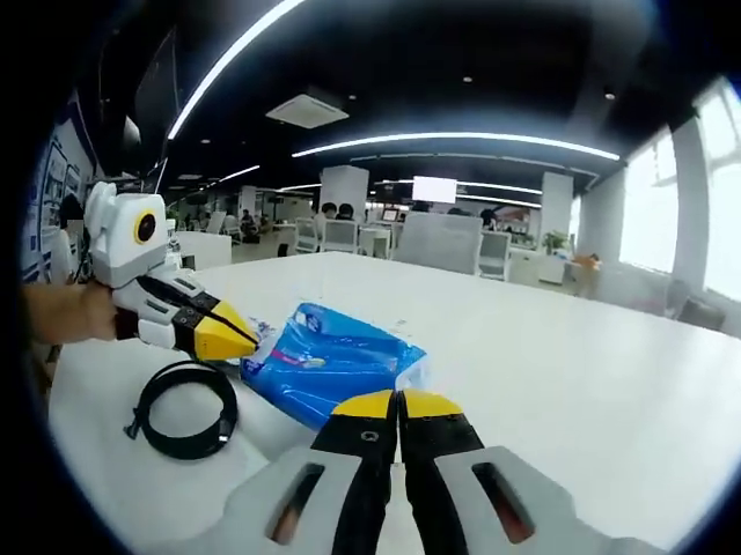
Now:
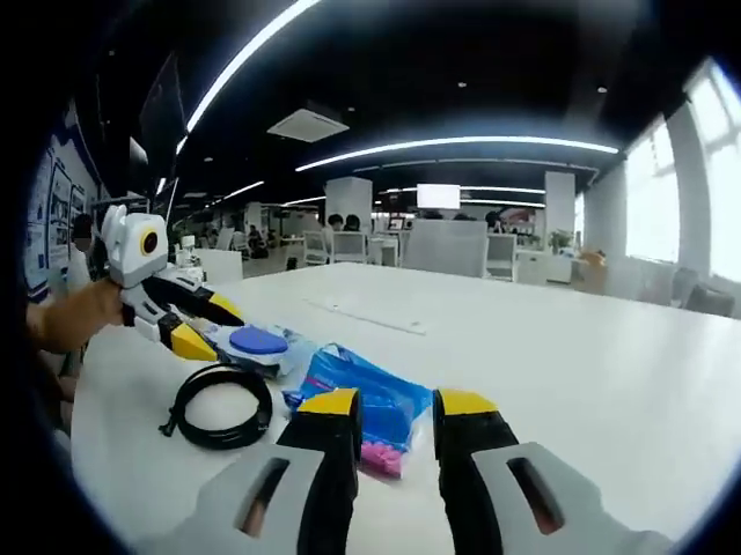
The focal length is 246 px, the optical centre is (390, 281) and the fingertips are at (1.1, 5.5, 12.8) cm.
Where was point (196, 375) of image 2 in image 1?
[162, 372]
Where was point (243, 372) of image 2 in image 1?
[212, 371]
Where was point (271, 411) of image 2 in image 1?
[235, 418]
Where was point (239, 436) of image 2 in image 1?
[200, 445]
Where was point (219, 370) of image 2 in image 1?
[187, 368]
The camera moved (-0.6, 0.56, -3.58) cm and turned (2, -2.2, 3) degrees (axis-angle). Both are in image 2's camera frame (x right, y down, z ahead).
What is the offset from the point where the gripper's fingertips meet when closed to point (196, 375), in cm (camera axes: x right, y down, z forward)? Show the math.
Same point in image 1: (162, 372)
Lens distortion: too large to triangulate
Estimated depth ≈ 21.0 cm
Right of the camera ≈ -23.4 cm
Down from the camera ≈ 11.3 cm
Offset = (right, down, depth) - fingertips = (-23.4, 11.3, 21.0) - (1.1, 5.5, 12.8) = (-24.5, 5.8, 8.2) cm
If I closed now, would that point be between the fingertips? no
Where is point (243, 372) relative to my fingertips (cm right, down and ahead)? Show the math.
Same point in image 1: (212, 371)
Lens distortion: too large to triangulate
Estimated depth ≈ 24.7 cm
Right of the camera ≈ -18.0 cm
Down from the camera ≈ 11.2 cm
Offset = (right, down, depth) - fingertips = (-18.0, 11.2, 24.7) - (1.1, 5.5, 12.8) = (-19.1, 5.7, 11.9) cm
If I closed now, would that point be between the fingertips? no
